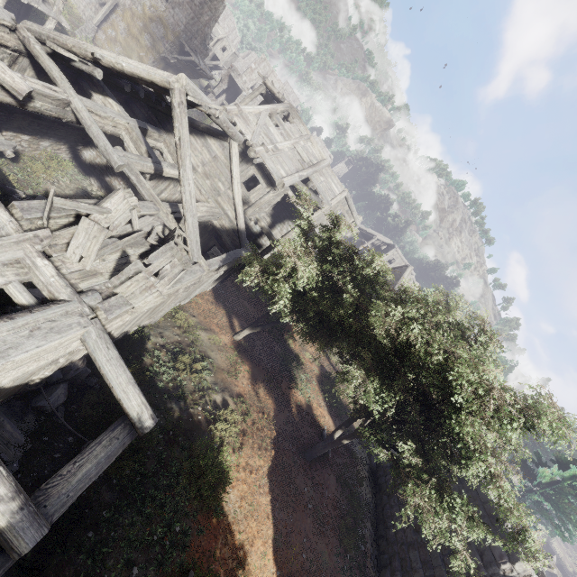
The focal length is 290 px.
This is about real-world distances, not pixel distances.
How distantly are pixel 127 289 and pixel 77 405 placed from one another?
3.51 meters

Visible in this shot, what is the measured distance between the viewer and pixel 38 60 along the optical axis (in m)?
8.85

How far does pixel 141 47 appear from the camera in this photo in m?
25.8

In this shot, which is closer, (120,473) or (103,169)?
(120,473)

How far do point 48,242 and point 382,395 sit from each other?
380 inches

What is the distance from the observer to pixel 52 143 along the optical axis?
524 inches

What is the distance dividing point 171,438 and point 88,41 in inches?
1275

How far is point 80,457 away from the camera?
5051 mm

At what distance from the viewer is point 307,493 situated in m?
10.4

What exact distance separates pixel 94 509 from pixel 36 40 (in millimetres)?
13108

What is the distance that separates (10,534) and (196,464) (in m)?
4.60

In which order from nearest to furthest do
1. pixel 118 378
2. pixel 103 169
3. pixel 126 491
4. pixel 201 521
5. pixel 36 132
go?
pixel 118 378 → pixel 126 491 → pixel 201 521 → pixel 36 132 → pixel 103 169

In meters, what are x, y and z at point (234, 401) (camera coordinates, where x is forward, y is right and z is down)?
(10.70, -1.99, 4.20)

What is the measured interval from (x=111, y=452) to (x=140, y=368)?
13.5 feet

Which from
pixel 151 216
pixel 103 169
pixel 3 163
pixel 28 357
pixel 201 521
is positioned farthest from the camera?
pixel 103 169

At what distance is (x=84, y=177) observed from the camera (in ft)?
49.6

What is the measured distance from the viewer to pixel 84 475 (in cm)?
492

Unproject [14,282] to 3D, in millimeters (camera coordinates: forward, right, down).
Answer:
(5035, -4776, -102)

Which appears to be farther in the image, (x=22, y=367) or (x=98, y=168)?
(x=98, y=168)

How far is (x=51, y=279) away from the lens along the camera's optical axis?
537 centimetres

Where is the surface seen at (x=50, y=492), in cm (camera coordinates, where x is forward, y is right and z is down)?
(450, -372, 319)

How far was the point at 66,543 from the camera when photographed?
555cm
